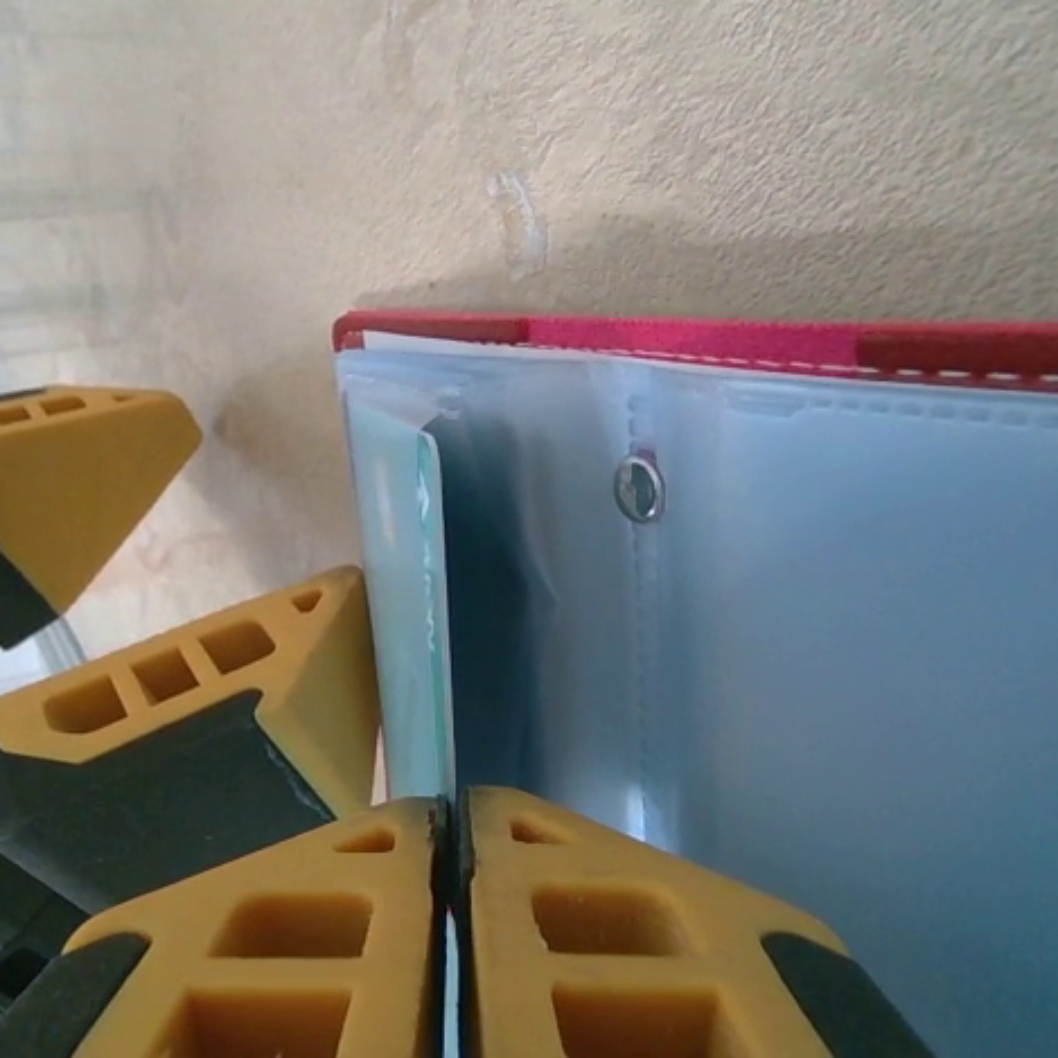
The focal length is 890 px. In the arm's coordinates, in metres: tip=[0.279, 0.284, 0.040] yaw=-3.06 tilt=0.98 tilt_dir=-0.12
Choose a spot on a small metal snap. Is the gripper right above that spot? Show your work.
Small metal snap: pixel (639, 490)
Going straight down, the gripper lands at: (638, 752)
Gap right in the picture ~ -0.001 m
Gap up in the picture ~ 0.033 m
Picture right, in the arm's axes = (cos(yaw), sin(yaw)) = (cos(-3.06), sin(-3.06)) = (-0.997, -0.082)
Picture up, in the arm's axes = (-sin(yaw), cos(yaw)) = (0.082, -0.997)
Move = gap right * picture right + gap up * picture up = -0.001 * (-0.997, -0.082) + 0.033 * (0.082, -0.997) = (0.004, -0.033) m
New position = tip + move = (0.279, 0.284) + (0.004, -0.033) = (0.283, 0.251) m
Length of the move = sqrt(0.004**2 + (-0.033)**2) = 0.033 m
Lined up (within 0.02 m)? 0.033 >= 0.02, so no
